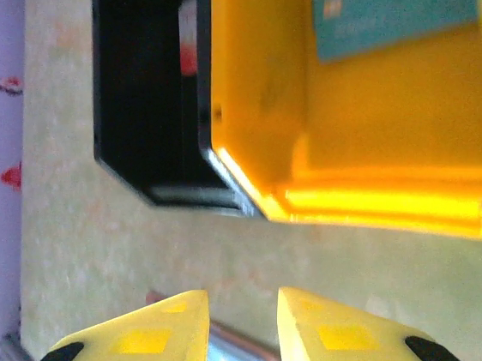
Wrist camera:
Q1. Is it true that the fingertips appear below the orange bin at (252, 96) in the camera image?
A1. yes

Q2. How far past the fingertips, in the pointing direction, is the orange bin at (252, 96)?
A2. 10.7 cm

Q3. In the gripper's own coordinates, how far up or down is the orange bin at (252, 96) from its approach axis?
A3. up: 3.5 cm

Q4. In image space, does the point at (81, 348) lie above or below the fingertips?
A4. below

